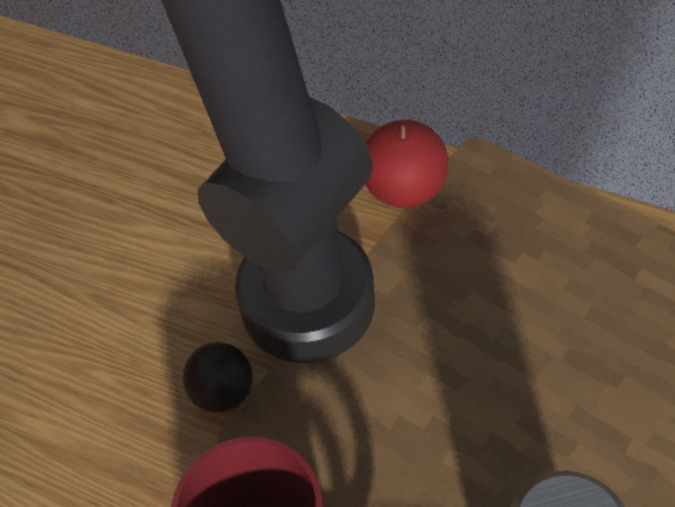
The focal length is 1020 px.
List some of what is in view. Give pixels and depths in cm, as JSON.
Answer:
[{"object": "ball", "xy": [217, 377], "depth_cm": 59.9}]

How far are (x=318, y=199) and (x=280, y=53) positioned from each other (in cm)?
8.9

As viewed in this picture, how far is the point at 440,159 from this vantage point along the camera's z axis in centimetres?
67.6

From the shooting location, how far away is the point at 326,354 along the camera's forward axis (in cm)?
63.6

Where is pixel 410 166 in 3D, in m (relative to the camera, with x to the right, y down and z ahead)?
(0.048, -0.057, 0.666)

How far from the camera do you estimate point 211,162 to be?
0.745 metres

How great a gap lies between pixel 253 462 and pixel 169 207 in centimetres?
24.3

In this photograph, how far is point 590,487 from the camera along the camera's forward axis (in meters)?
0.450

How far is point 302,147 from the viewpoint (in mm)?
516

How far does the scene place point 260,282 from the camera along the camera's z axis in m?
0.641

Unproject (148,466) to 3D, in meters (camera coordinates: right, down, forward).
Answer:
(-0.114, 0.129, 0.614)

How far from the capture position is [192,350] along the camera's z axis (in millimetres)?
658

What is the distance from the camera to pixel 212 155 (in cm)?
74.9

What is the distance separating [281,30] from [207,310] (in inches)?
9.99
